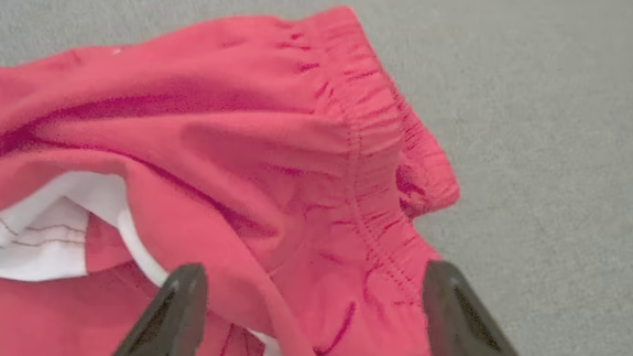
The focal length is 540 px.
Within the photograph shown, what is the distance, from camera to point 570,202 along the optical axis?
1.352ft

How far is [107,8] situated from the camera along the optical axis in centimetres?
38.2

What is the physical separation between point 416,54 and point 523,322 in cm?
21.4

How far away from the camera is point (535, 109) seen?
1.477 ft

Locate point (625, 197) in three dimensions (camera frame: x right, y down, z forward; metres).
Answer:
(0.244, 0.016, 0.437)

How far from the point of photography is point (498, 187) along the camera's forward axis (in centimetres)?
39.2

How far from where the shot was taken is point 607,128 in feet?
1.55

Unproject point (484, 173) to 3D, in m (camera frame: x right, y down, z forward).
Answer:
(0.120, -0.002, 0.395)

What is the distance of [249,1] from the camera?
418 mm

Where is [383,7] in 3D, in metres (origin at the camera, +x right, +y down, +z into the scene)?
(0.055, -0.139, 0.455)

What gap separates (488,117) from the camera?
1.394 feet

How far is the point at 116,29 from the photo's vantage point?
0.37 metres

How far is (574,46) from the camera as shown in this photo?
0.52 m
